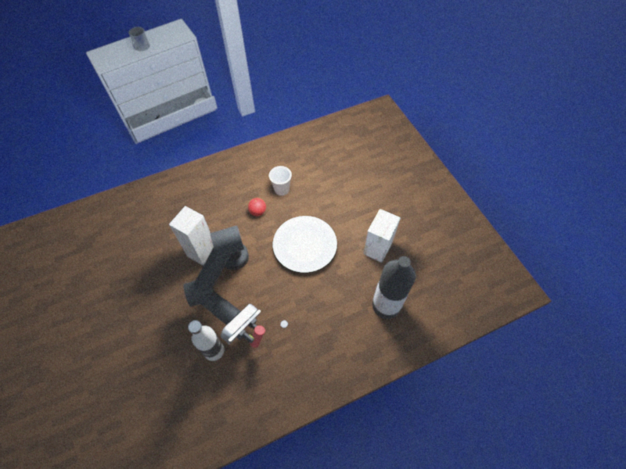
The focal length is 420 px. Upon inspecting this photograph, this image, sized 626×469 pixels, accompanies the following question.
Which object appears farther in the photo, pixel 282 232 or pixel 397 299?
pixel 282 232

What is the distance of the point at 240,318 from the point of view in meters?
1.18

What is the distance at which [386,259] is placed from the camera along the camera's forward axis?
139.6 cm

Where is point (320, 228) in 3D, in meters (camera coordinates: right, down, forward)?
(0.025, -0.020, 1.443)

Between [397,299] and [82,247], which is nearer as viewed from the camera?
[397,299]

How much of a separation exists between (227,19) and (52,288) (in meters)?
1.68

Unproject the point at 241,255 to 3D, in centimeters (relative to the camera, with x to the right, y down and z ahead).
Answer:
(-23.2, 6.7, 136.8)

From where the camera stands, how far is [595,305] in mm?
2206

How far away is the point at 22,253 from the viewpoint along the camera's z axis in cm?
141.4

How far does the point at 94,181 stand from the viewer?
2.62 metres

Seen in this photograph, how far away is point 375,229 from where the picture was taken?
1277 mm

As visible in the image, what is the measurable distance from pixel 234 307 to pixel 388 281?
1.451 feet

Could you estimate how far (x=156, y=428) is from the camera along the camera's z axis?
3.756 feet

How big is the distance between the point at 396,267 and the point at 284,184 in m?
0.56

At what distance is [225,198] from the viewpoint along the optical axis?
4.997ft

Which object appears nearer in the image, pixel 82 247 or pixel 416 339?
pixel 416 339

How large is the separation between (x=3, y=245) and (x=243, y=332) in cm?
92.6

